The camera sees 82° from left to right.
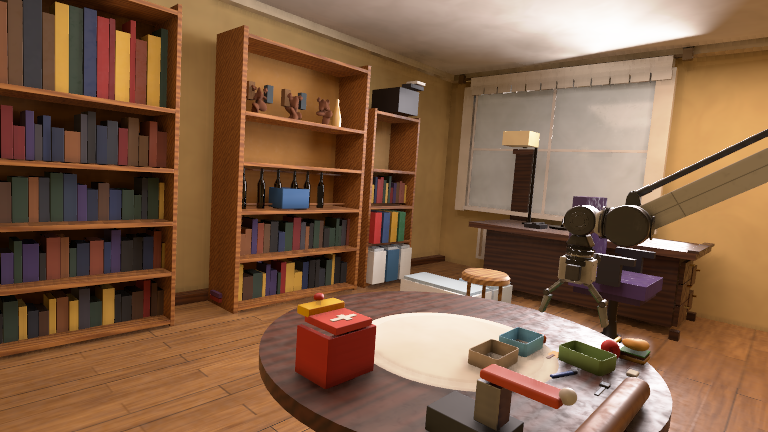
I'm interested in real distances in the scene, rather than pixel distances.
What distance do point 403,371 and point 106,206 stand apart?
2714mm

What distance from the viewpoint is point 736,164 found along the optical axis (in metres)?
0.904

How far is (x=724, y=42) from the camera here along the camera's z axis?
4204 mm

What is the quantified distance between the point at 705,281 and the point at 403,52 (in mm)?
4091

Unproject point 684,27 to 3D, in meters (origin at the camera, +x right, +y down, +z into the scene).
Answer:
(2.660, -1.669, 3.903)

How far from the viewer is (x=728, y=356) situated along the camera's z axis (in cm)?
343.6

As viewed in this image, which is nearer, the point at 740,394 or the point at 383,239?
the point at 740,394

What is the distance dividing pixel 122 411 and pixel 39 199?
147.5 cm

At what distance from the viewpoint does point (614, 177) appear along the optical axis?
4875 mm

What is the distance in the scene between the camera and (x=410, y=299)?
1.815 m

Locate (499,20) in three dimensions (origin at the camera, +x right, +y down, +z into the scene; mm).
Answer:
(1059, -1792, 4043)

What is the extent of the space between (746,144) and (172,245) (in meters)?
3.252

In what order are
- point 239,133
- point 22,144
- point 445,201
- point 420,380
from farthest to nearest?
1. point 445,201
2. point 239,133
3. point 22,144
4. point 420,380

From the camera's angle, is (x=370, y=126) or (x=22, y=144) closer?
(x=22, y=144)

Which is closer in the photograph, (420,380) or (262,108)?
(420,380)

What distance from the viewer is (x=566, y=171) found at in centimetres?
522.9

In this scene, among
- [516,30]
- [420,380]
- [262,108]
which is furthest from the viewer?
[516,30]

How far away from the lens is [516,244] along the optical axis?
15.584 feet

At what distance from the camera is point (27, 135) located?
2637mm

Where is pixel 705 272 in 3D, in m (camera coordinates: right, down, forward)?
(3.250, 0.571, 4.458)

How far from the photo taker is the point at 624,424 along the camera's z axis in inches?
35.36

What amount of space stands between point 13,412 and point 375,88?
4.411 meters

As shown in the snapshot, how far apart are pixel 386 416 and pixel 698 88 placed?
505.7 cm
